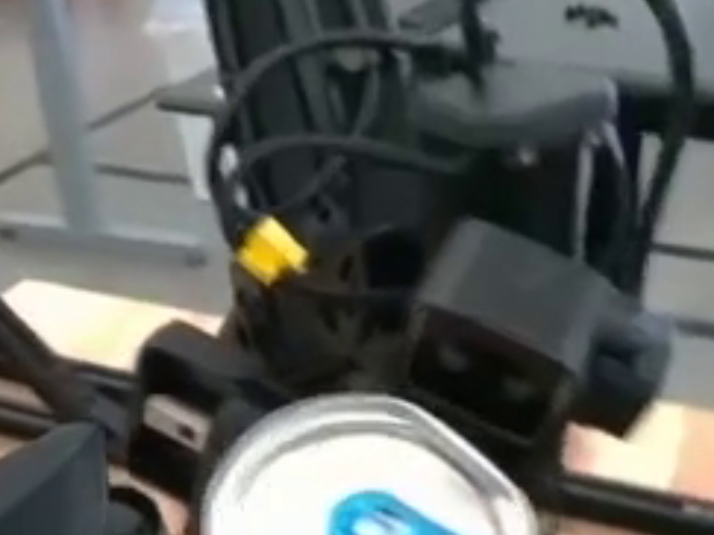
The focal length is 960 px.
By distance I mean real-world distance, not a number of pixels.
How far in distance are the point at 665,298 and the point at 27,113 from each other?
240.1cm

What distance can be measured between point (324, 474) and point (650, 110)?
0.730 meters

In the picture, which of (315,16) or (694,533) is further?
(694,533)

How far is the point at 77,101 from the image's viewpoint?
100.42 inches

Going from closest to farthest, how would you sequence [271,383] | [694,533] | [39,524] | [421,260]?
1. [39,524]
2. [271,383]
3. [421,260]
4. [694,533]

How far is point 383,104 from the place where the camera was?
36.9 centimetres

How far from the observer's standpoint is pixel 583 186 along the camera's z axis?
295 mm

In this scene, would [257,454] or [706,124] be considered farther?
[706,124]

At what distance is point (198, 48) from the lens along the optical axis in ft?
9.103

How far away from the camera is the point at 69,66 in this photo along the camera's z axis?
8.204 feet

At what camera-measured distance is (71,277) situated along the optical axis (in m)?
2.574

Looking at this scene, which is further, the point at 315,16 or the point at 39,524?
the point at 315,16

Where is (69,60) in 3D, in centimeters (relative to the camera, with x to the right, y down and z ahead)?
(-75.1, -53.9, 249.7)

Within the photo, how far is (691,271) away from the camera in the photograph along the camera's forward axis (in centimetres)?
250.3

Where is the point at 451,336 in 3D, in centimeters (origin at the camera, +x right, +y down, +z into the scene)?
(2.4, 1.8, 24.6)

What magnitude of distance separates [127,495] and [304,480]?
0.226 meters

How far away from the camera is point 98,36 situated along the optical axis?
14.637 feet

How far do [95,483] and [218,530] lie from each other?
0.053 meters

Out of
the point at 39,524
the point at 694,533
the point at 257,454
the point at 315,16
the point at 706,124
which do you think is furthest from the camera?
the point at 706,124

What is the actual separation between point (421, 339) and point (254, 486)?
0.105 metres

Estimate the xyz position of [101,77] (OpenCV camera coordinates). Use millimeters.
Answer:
(-1048, -775, 3925)

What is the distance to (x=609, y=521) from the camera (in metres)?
0.535

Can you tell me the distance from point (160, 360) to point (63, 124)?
2436mm
